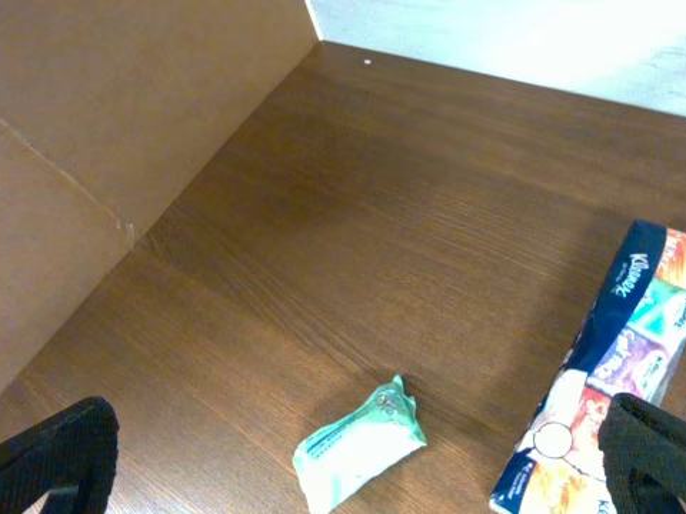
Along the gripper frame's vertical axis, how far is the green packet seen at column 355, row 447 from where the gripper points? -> down 228 millimetres
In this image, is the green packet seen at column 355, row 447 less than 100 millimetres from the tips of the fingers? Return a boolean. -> false
